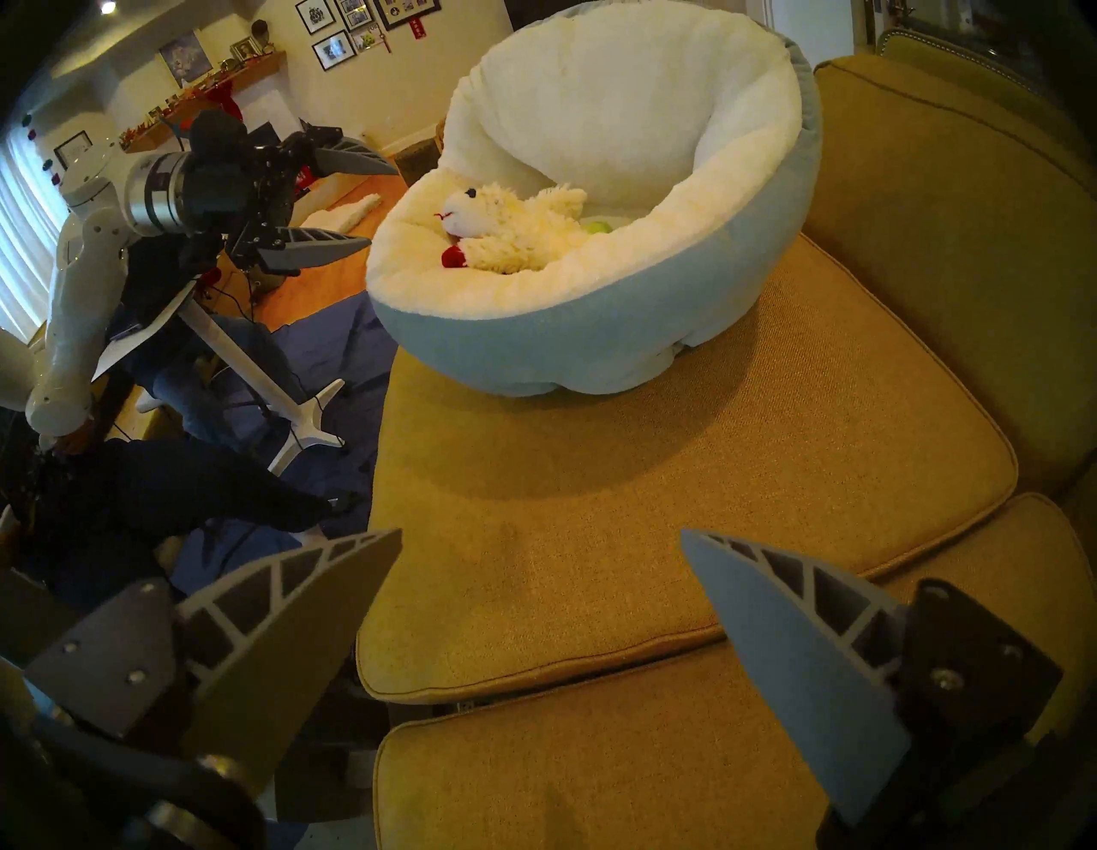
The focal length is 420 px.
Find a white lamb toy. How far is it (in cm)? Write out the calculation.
Position in the image: (508, 234)
Endpoints: (450, 234), (577, 220)
Size in the image = √((577 - 450)² + (234 - 220)²) = 128 px
Physical size ≈ 11.8 cm
Distance = focal length × physical size / size in the image = 420 × 11.8 / 128 = 38.7 cm
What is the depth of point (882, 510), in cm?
31.1
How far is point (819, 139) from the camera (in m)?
0.282
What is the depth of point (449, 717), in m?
0.348
